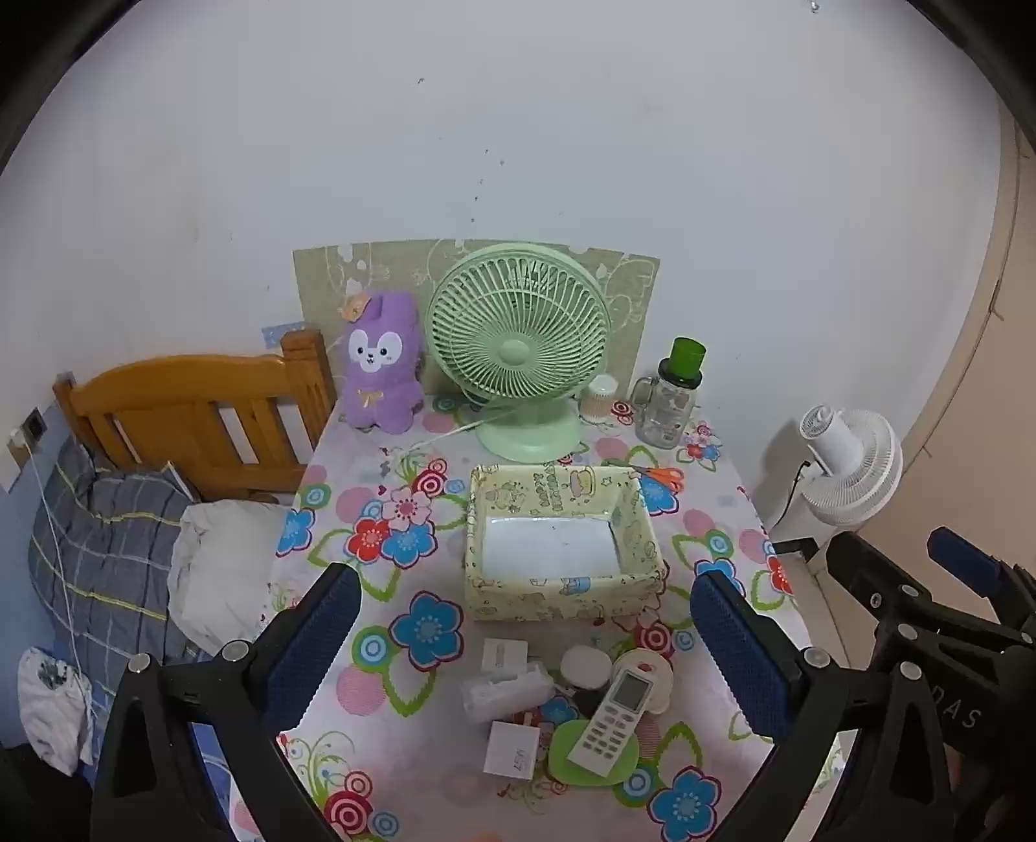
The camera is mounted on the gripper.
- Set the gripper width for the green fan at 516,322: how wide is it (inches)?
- 8.5 inches
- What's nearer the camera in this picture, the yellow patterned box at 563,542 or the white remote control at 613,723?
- the white remote control
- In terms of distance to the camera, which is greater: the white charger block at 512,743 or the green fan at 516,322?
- the green fan
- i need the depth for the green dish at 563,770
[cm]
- 29.4 centimeters
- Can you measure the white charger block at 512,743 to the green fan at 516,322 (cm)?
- 42.2 centimeters
